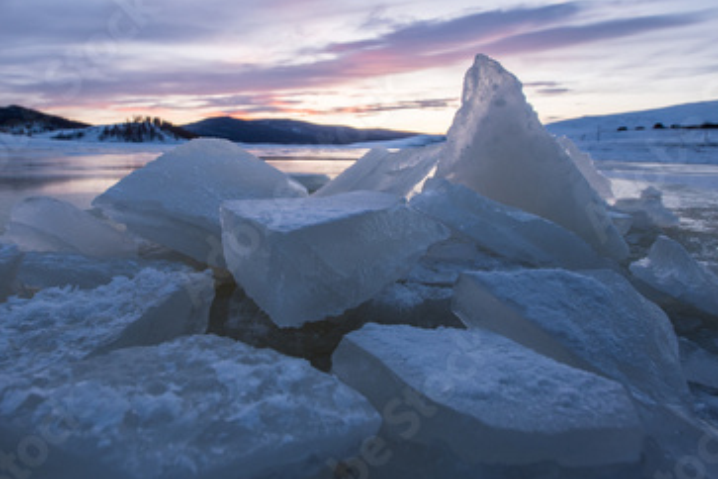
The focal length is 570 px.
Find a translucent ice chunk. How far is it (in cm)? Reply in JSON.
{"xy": [489, 396], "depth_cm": 70.5}
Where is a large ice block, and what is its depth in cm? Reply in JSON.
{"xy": [60, 327], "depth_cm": 90.3}
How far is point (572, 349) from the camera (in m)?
0.874
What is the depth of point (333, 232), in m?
1.055
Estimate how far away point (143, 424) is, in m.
0.650
